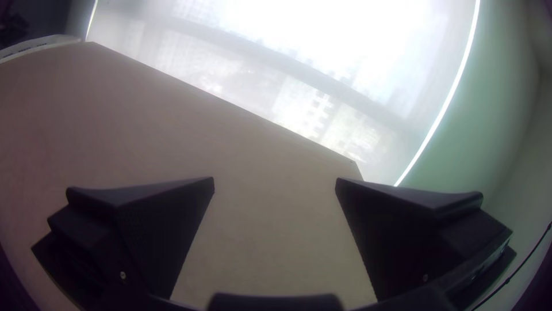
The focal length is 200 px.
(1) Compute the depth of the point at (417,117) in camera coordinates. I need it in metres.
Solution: 0.615 m
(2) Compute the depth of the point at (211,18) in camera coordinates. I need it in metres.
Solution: 0.604 m
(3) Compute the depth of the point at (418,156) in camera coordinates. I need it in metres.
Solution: 0.660 m
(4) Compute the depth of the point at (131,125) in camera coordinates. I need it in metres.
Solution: 0.272 m
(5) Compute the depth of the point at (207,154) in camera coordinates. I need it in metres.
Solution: 0.308 m
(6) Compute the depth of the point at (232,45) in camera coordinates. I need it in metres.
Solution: 0.630 m
